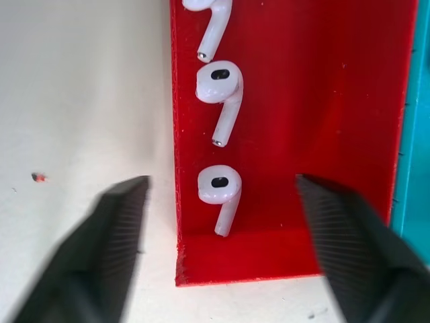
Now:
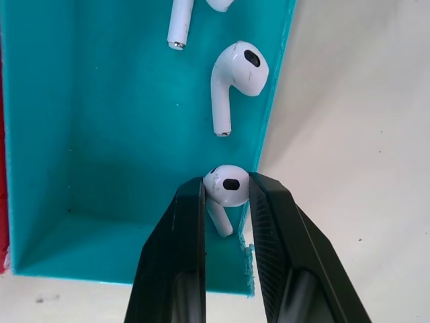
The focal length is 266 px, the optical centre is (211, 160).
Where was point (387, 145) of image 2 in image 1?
out of view
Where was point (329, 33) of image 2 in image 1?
out of view
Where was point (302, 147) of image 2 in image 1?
out of view
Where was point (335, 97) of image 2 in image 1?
out of view
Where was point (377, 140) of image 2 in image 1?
out of view
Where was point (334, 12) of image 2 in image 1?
out of view
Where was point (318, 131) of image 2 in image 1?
out of view
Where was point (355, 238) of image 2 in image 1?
out of view
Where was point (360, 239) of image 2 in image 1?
out of view
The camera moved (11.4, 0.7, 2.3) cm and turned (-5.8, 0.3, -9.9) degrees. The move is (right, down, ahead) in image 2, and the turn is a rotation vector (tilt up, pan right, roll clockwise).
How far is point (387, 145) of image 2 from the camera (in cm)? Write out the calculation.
Same point in image 1: out of view, so can't triangulate
Depth by eye: about 12.3 cm
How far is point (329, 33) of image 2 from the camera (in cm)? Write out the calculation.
Same point in image 1: out of view, so can't triangulate
Depth by eye: about 10.5 cm
